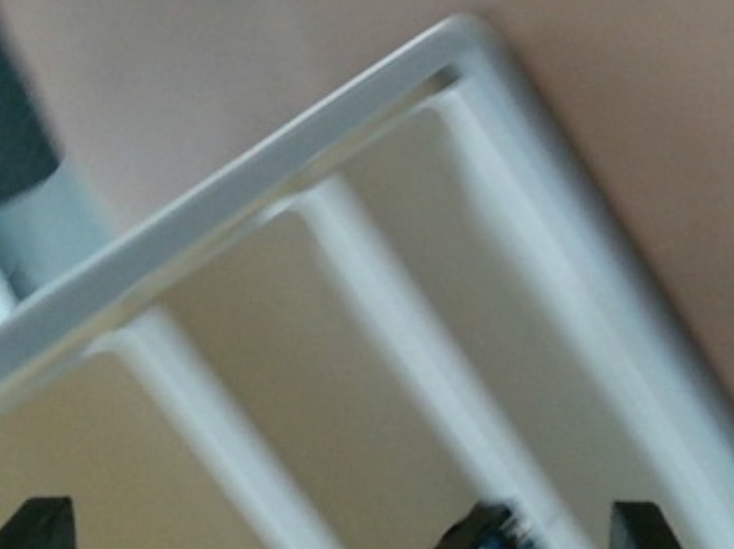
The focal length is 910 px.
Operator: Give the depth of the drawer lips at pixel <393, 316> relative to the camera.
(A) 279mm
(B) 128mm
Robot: (A) 279mm
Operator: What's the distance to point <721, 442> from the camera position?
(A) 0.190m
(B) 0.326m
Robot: (B) 0.326m
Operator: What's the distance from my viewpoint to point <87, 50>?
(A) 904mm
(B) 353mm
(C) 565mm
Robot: (C) 565mm
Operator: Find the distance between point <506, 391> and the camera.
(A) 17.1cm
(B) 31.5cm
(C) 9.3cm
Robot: (B) 31.5cm
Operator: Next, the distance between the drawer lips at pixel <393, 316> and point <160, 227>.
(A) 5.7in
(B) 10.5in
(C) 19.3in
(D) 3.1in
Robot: (D) 3.1in
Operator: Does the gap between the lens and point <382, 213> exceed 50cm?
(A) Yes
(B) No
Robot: (B) No
